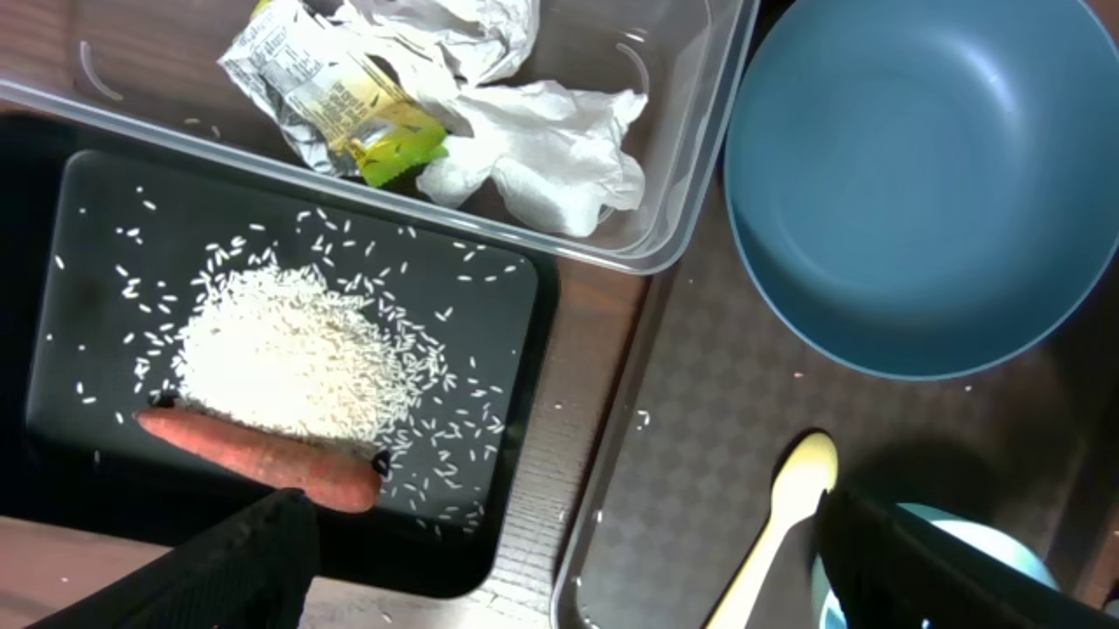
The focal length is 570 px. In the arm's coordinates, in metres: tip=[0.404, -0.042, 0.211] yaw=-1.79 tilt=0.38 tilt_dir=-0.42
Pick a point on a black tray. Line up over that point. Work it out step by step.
Black tray: at (137, 491)
Where the gripper would land: (529, 344)
Gap right in the image ≈ -0.213 m
Gap up in the image ≈ -0.082 m
Image right, in the arm's axes = (cos(yaw), sin(yaw)) = (cos(-1.79), sin(-1.79)) = (-0.217, -0.976)
Image up, in the arm's axes = (-sin(yaw), cos(yaw)) = (0.976, -0.217)
Move = gap right · image right + gap up · image up = -0.213 · (-0.217, -0.976) + (-0.082) · (0.976, -0.217) = (-0.034, 0.226) m
Goal = tip + move = (0.404, -0.042) + (-0.034, 0.226) = (0.370, 0.184) m
Distance to move = √((-0.034)² + 0.226²) = 0.229 m
Already lined up (within 0.02 m)? 0.229 ≥ 0.02, so no
